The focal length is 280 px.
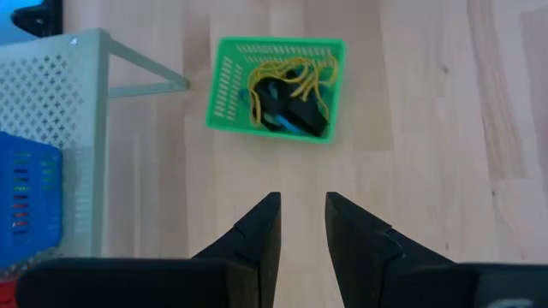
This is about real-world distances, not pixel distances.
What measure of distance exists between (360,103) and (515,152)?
0.17 m

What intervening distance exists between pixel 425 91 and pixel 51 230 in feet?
1.35

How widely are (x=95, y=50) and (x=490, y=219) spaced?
0.44 meters

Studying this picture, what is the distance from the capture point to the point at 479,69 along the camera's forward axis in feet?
1.01

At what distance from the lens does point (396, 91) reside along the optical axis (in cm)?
33.0

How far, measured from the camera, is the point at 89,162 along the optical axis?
0.838ft

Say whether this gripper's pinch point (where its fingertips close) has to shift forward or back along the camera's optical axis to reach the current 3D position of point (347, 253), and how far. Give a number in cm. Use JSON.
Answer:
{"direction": "back", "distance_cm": 2.9}

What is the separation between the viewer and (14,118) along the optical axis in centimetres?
28.7

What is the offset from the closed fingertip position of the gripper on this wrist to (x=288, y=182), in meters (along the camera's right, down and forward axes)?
(0.005, 0.014, 0.249)

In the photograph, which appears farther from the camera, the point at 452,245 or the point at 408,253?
the point at 452,245

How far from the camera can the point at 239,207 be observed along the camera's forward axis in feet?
1.23

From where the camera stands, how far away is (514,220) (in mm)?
290

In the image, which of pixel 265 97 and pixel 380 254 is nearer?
pixel 380 254

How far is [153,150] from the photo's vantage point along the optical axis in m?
0.42

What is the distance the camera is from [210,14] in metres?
0.41

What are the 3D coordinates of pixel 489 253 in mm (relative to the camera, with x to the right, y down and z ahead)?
(227, 104, 293)

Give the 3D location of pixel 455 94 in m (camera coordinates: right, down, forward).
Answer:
(0.204, -0.071, 0.313)

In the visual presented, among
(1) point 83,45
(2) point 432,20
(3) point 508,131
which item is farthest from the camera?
(2) point 432,20

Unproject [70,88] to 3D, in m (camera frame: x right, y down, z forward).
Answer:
(-0.201, -0.067, 0.268)

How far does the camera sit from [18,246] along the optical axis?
0.22 metres

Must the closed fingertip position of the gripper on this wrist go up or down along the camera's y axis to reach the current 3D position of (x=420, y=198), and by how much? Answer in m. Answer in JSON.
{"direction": "down", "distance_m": 0.028}

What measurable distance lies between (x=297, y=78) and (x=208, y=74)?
147 mm

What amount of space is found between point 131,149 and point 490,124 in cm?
47.9

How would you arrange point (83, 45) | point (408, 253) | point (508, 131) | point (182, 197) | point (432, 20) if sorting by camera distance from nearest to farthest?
point (408, 253), point (83, 45), point (508, 131), point (432, 20), point (182, 197)

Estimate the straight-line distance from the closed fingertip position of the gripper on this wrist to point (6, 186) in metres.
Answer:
0.24

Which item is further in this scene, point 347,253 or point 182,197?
point 182,197
